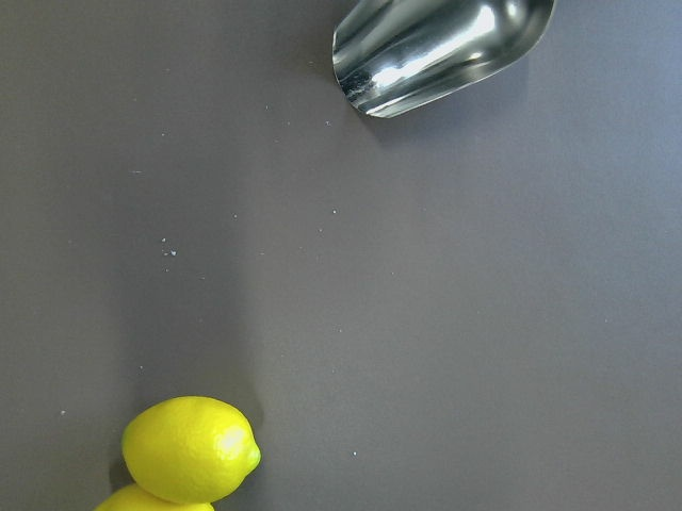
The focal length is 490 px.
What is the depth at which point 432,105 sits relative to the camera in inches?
13.77

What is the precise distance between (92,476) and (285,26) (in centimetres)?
35.4

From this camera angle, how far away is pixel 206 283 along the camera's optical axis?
354mm

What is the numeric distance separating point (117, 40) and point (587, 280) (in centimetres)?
37.6

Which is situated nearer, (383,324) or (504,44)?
(504,44)

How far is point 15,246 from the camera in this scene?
1.135ft

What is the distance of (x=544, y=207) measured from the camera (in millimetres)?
359

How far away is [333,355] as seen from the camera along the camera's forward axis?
362mm

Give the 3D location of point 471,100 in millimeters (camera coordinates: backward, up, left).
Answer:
(-351, 109, -92)

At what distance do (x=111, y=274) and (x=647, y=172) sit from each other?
15.52 inches

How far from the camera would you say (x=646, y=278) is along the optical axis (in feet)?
1.201

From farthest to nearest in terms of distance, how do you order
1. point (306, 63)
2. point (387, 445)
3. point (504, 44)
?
point (387, 445) > point (306, 63) > point (504, 44)

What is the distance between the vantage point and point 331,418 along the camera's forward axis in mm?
366

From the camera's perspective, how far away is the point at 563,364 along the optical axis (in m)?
0.369

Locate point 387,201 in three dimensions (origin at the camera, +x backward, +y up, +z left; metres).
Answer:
(-0.354, 0.038, -0.032)

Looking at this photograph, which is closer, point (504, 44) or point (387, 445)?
point (504, 44)

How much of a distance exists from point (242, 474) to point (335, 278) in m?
0.145

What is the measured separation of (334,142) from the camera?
34.9 cm

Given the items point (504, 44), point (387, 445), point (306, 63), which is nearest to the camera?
point (504, 44)

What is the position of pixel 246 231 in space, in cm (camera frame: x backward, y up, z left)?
(-35.2, 1.6, 6.8)

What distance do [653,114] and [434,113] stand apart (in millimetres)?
160

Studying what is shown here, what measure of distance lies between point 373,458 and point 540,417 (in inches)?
5.12
